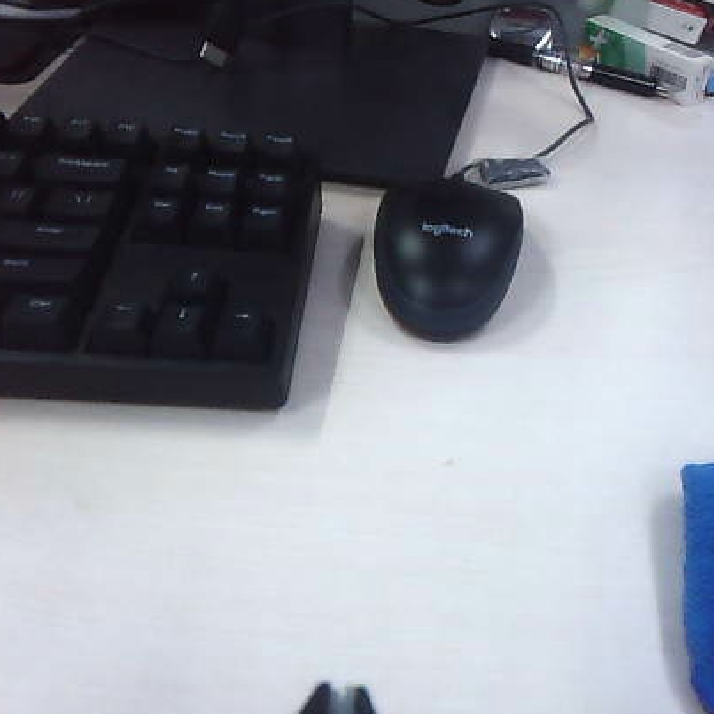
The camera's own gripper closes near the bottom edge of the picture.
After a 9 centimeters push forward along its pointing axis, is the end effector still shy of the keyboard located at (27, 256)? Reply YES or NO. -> YES
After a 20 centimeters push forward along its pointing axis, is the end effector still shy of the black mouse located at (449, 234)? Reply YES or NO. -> YES
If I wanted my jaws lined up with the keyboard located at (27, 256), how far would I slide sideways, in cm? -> Looks like 12.8 centimeters to the left.
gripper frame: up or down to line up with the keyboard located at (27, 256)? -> In the gripper's frame, the vertical direction toward the keyboard located at (27, 256) is down.
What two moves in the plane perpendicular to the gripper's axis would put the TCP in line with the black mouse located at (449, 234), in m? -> Move the gripper 0.019 meters to the right and 0.025 meters down.
